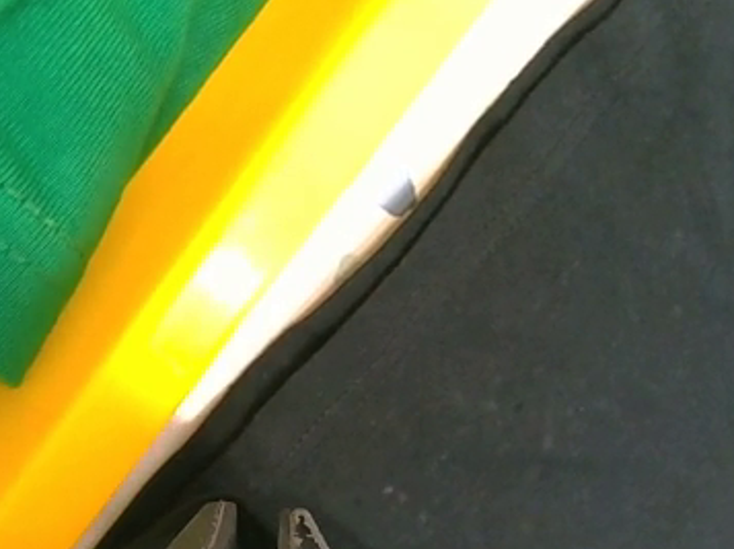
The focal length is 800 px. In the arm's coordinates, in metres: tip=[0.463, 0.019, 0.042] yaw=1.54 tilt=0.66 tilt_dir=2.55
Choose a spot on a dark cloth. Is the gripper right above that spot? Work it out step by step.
Dark cloth: pixel (628, 393)
Going straight down, the gripper lands at: (210, 467)
Gap right in the image: about 0.117 m
Gap up in the image: about 0.004 m
Image right, in the arm's axes = (cos(yaw), sin(yaw)) = (cos(1.54), sin(1.54)) = (0.031, 1.000)
Image up, in the arm's axes = (-sin(yaw), cos(yaw)) = (-1.000, 0.031)
Move = gap right * image right + gap up * image up = 0.117 * (0.031, 1.000) + 0.004 * (-1.000, 0.031) = (0.000, 0.117) m
Goal = tip + move = (0.463, 0.019) + (0.000, 0.117) = (0.463, 0.136) m
Length of the move = sqrt(0.000^2 + 0.117^2) = 0.117 m
Lined up (within 0.02 m)? 0.117 >= 0.02, so no
